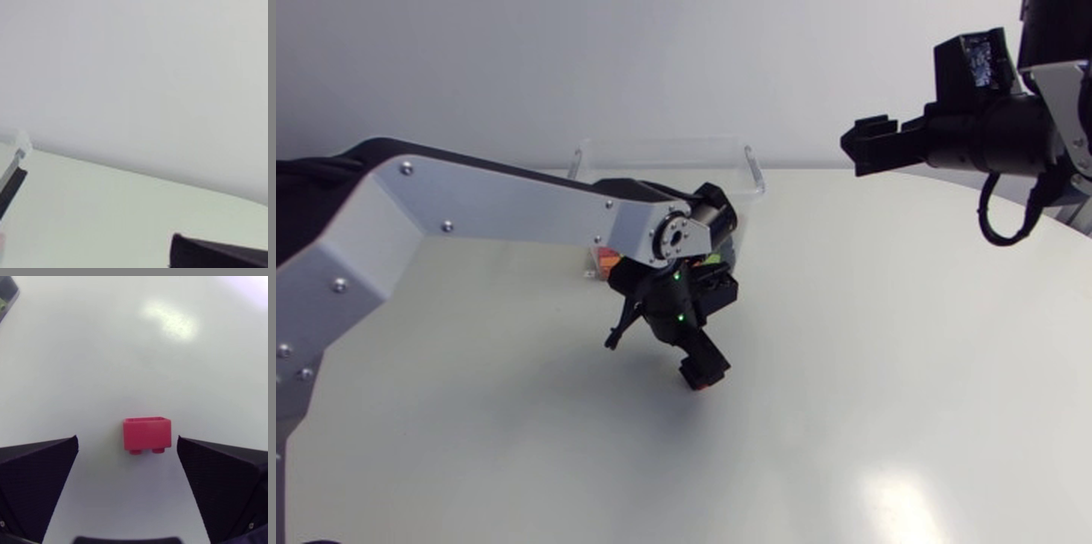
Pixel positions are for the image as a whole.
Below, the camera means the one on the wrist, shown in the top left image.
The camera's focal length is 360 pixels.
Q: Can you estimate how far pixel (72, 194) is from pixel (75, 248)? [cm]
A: Approximately 11.9 cm.
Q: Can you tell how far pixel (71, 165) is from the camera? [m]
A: Approximately 0.625 m.
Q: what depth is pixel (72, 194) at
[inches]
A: Approximately 22.1 in.
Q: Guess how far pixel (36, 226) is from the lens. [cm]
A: Approximately 48.0 cm.
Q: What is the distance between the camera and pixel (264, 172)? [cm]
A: Approximately 63.3 cm.
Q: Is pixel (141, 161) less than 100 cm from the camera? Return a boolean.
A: True
